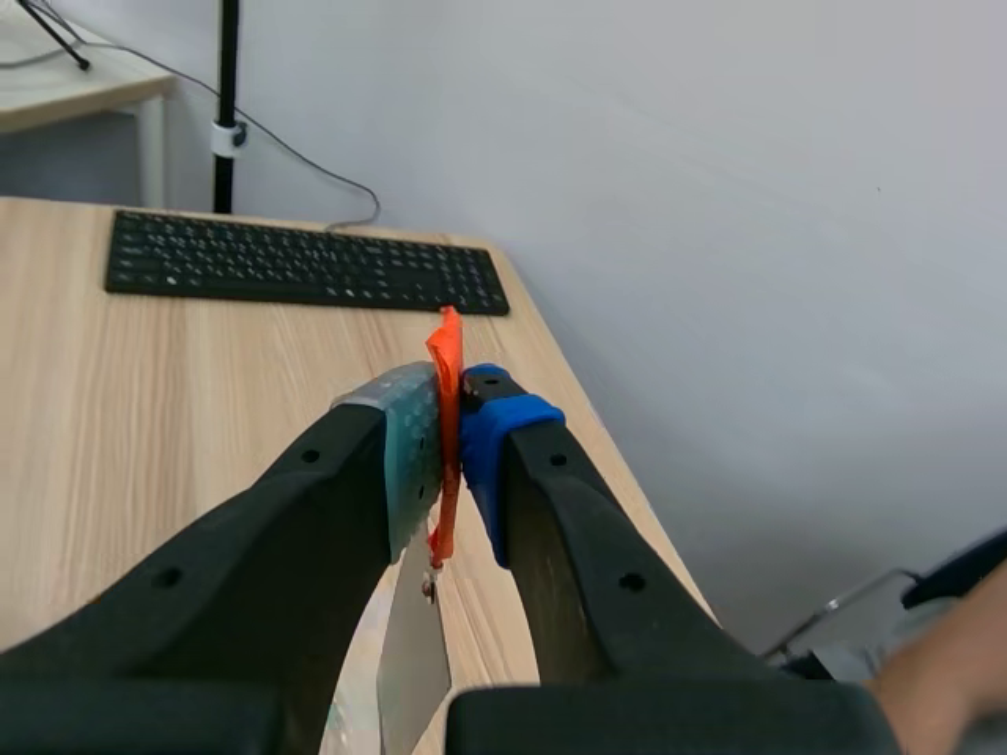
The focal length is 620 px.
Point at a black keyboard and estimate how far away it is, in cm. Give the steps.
Location: (162, 255)
Edge pixels: (111, 251), (498, 283)
Size in pixels = √((498 - 111)² + (283 - 251)²) = 388 px
Real size ≈ 40.2 cm
Distance = focal length × real size / size in pixels = 620 × 40.2 / 388 = 64.2 cm
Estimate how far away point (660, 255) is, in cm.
77.3
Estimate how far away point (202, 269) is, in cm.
59.9
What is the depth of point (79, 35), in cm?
83.0
